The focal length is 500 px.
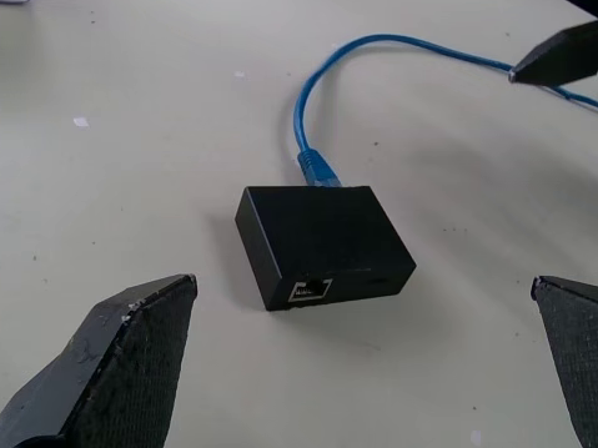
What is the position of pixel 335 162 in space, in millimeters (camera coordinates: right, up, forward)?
(18, 29, 237)

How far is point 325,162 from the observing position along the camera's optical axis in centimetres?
21.9

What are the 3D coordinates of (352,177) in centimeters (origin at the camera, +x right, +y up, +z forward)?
(2.6, 2.2, 23.4)

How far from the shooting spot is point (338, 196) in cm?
19.5

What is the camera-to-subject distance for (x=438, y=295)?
0.194 metres

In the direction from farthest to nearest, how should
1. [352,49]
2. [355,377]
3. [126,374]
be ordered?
1. [352,49]
2. [355,377]
3. [126,374]

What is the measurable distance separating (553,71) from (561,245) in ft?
0.278

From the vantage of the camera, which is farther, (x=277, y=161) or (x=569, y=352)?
(x=277, y=161)

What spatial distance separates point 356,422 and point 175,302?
8.1cm

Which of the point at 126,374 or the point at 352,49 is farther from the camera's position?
the point at 352,49

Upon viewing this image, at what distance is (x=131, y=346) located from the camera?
7.1 centimetres

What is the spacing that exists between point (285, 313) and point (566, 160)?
0.772 ft

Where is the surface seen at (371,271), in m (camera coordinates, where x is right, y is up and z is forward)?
(0.026, -0.017, 0.172)

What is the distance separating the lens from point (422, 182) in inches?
9.70

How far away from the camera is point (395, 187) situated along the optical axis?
237 mm

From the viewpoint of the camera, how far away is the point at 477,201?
0.249 metres

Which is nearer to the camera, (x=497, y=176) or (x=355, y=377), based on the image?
(x=355, y=377)

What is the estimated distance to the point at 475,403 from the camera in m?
0.162

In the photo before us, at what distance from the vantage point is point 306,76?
0.284m

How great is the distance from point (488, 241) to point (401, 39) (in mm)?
189

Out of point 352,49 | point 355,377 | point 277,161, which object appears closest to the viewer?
point 355,377

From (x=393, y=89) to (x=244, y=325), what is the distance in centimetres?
20.0

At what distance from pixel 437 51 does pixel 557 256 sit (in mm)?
193
